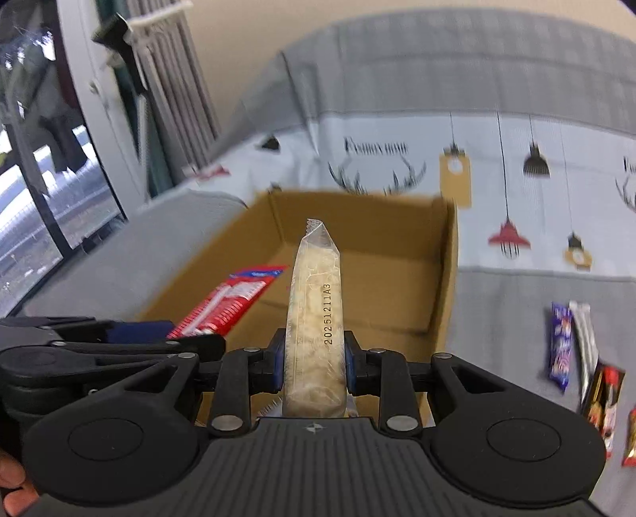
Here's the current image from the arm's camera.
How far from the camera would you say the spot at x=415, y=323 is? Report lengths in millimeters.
332
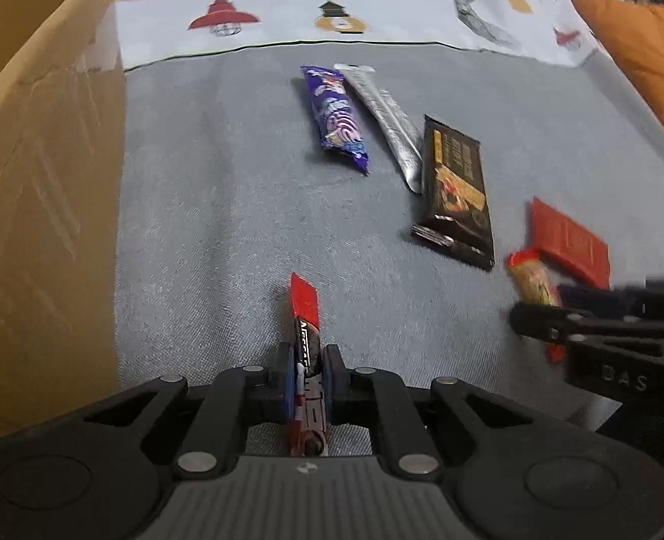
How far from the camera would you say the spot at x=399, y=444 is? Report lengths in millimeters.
66
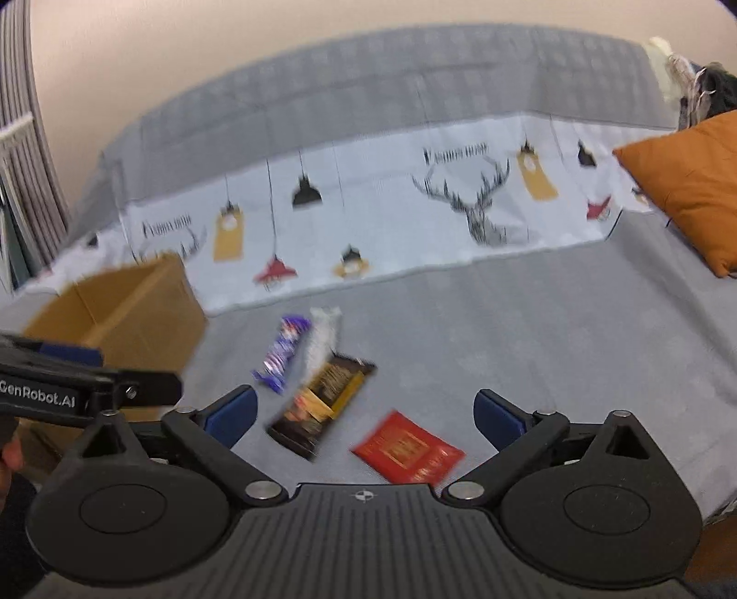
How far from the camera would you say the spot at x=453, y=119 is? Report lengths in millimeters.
587
